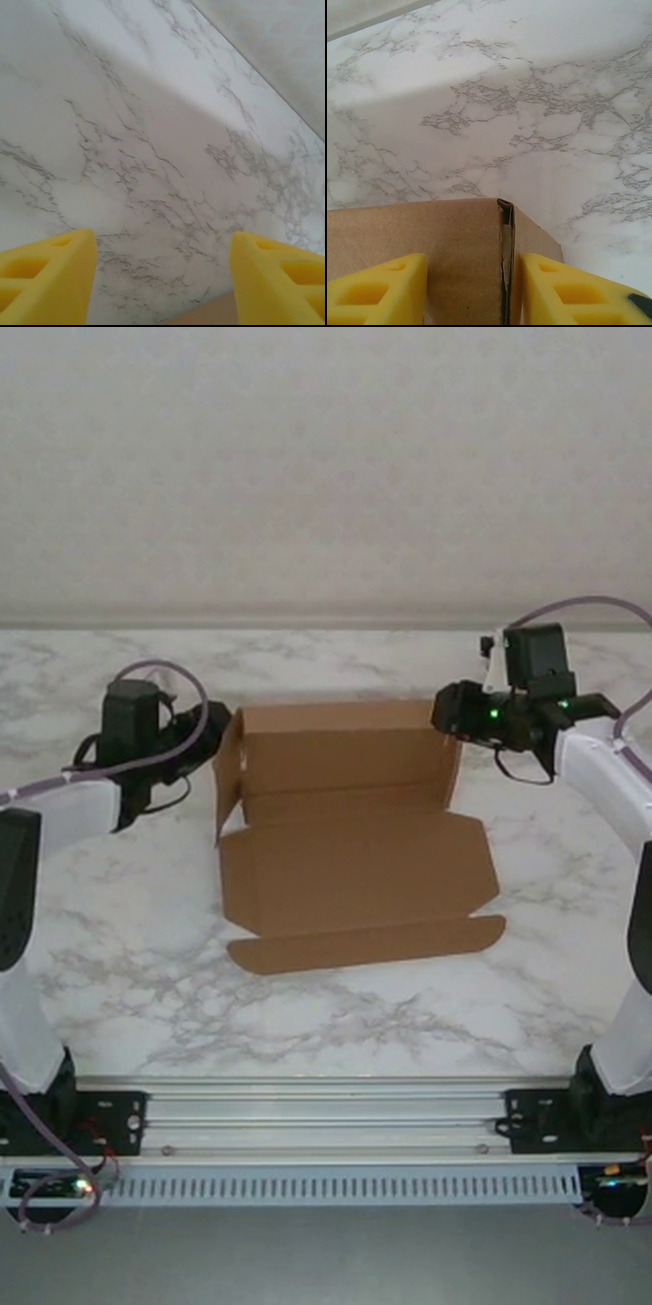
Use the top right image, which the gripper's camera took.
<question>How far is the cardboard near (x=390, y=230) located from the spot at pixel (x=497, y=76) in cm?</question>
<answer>22.1</answer>
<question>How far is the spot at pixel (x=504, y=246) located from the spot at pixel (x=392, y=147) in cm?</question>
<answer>27.0</answer>
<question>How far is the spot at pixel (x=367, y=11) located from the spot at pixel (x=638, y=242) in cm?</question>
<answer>46.6</answer>
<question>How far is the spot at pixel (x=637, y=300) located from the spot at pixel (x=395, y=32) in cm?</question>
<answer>40.9</answer>
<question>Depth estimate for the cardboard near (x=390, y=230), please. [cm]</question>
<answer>10.5</answer>
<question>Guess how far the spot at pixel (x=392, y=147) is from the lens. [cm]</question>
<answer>32.2</answer>
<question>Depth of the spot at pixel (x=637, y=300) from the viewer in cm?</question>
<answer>6.3</answer>
